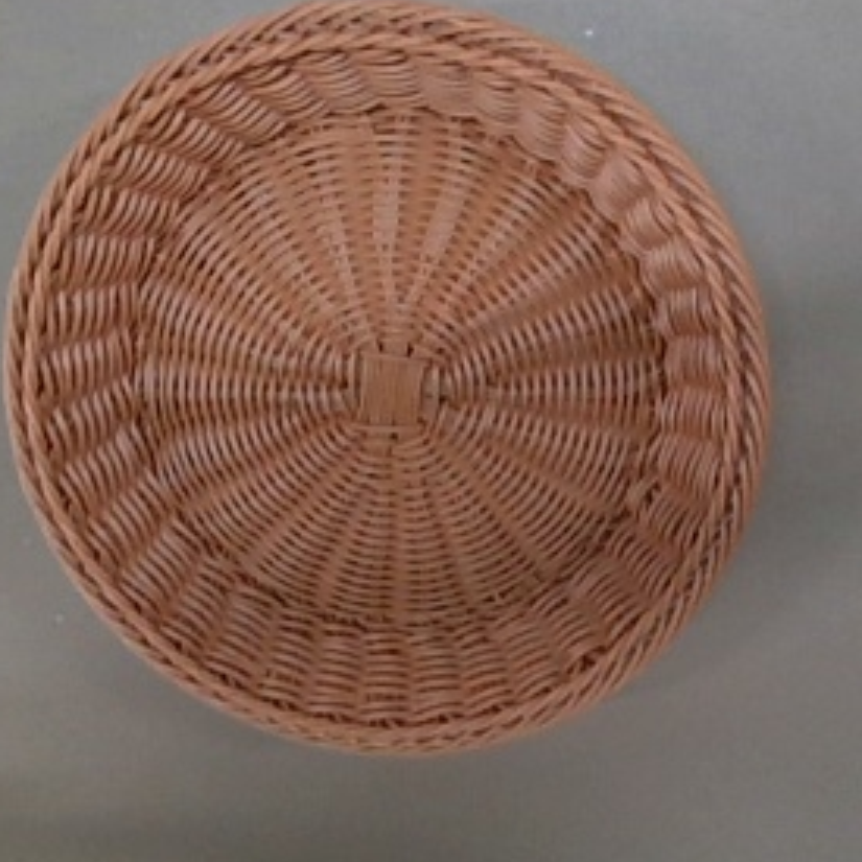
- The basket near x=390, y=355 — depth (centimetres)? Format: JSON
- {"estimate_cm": 49.3}
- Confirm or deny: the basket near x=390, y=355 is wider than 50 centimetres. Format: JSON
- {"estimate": false}
